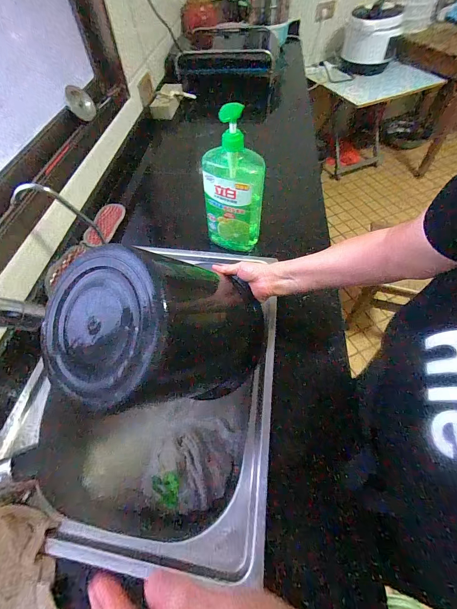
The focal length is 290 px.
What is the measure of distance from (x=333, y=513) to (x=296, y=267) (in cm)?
31.8

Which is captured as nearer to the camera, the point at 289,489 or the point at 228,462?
the point at 289,489

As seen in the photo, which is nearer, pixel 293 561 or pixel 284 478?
pixel 293 561

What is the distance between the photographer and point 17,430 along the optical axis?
46.1cm

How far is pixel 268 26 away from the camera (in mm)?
1124

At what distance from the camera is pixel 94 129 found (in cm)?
67.3

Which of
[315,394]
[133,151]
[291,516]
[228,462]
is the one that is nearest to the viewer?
[291,516]

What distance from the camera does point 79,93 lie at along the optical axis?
2.033 ft

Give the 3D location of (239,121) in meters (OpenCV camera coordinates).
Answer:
(0.018, -0.300, 0.429)

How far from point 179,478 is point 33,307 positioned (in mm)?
412

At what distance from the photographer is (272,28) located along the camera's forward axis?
1.117m

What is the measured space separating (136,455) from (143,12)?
121.2cm

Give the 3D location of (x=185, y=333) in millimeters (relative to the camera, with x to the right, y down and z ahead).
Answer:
(-74, 39, 496)

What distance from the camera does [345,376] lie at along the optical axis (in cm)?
48.1

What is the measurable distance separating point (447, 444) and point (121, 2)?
1196 mm

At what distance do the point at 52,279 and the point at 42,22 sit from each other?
23.09 inches

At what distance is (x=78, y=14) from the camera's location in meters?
0.601

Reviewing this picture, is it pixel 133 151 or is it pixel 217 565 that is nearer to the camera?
pixel 217 565

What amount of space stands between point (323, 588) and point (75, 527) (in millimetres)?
299

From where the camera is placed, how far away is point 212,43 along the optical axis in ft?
4.025

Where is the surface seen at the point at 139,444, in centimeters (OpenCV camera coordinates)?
(-16.7, 25.0, 57.7)

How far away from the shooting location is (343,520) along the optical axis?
15.38 inches

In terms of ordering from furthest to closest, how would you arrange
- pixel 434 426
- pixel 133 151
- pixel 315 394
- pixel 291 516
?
1. pixel 133 151
2. pixel 315 394
3. pixel 291 516
4. pixel 434 426
